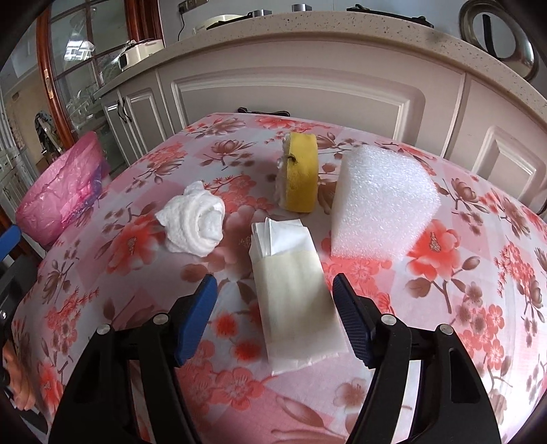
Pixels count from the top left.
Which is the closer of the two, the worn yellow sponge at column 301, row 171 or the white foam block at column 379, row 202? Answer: The white foam block.
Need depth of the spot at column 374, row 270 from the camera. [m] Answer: About 0.141 m.
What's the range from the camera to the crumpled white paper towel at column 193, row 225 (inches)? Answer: About 5.5 in.
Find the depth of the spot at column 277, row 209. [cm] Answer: About 19.0 cm.
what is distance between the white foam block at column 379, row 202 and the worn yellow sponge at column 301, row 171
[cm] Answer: About 6.3 cm.
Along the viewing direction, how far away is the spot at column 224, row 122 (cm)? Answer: About 36.1 cm.
